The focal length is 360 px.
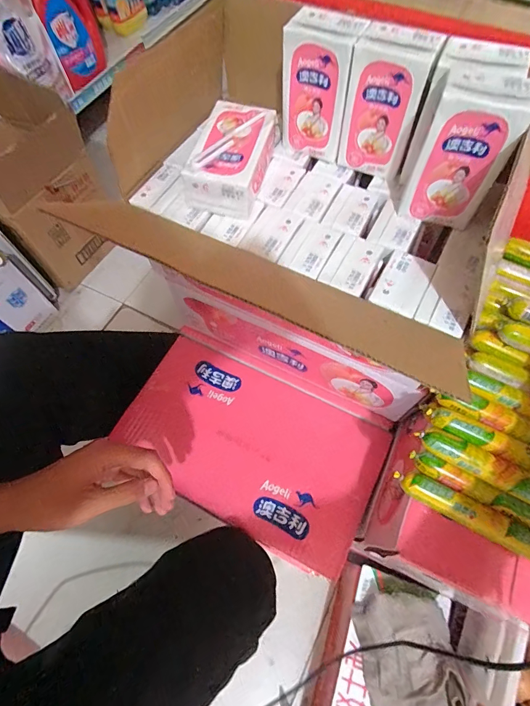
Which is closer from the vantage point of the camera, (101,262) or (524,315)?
(524,315)

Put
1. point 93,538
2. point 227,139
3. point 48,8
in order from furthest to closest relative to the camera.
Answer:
point 48,8
point 93,538
point 227,139

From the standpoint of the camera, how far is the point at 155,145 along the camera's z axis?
400 mm

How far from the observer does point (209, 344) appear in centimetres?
56.0

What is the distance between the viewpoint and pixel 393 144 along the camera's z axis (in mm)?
352

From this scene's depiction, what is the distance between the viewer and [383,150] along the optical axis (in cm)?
36.3

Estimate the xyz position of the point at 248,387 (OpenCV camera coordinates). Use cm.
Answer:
(-2.5, 5.3, 53.1)

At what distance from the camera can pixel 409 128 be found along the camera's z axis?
0.333m

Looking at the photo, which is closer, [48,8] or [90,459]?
[90,459]

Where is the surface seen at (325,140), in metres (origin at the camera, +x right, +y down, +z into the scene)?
(0.064, -0.221, 0.384)

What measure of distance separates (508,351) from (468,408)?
80 millimetres

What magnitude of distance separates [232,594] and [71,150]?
98.5 cm

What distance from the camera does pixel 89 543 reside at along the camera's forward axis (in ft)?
2.479

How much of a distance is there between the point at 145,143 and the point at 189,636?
1.771 feet

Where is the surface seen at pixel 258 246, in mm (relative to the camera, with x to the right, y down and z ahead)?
(-6, -101, 347)

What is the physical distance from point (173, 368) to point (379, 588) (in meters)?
0.505

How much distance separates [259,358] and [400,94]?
340 millimetres

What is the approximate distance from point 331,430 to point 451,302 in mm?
257

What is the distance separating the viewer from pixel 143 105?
1.163 feet

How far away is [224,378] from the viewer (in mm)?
538

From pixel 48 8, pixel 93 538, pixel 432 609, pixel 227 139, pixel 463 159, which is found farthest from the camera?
pixel 48 8

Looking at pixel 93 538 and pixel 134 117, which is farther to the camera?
pixel 93 538

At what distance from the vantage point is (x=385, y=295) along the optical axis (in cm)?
31.2
